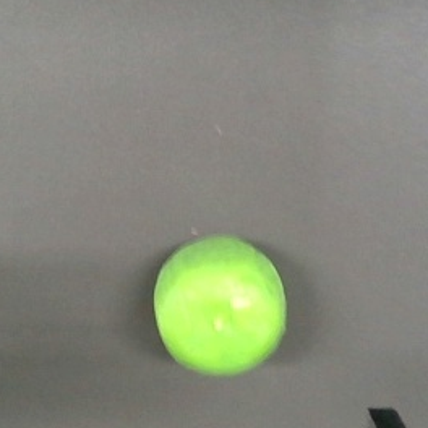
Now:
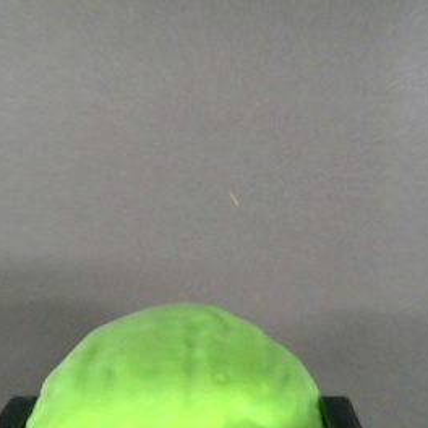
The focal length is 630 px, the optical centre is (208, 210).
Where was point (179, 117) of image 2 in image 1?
[172, 71]
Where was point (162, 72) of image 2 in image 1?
[160, 37]
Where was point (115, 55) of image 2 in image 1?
[125, 25]
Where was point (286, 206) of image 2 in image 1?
[251, 137]
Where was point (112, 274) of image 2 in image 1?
[124, 188]
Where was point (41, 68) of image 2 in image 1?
[70, 35]
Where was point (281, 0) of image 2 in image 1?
out of view
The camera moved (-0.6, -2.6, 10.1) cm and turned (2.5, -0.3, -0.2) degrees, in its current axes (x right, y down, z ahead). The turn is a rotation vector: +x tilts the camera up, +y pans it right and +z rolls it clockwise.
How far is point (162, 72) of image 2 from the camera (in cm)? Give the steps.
Match in image 1: (160, 37)
Lens distortion: small
Without the rotation = (160, 37) rotated by (-2.5, 0.3, 0.2) degrees = (164, 66)
Shift in y = 66 - 72 = -6 px, too small to triangulate
Depth ≈ 27.2 cm
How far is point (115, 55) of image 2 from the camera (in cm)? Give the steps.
Match in image 1: (125, 25)
Lens distortion: small
Without the rotation = (125, 25) rotated by (-2.5, 0.3, 0.2) degrees = (130, 54)
Shift in x = 130 - 115 = 15 px
Pixels from centre = 130 - 208 = -78 px
Depth = (focal length × move right - pixels from centre × move ahead) / shift = (630 × (-0.6) - (-78) × 10.1) / 15 = (-378 - (-787.8)) / 15 = 409.8 / 15 = 27.3 cm
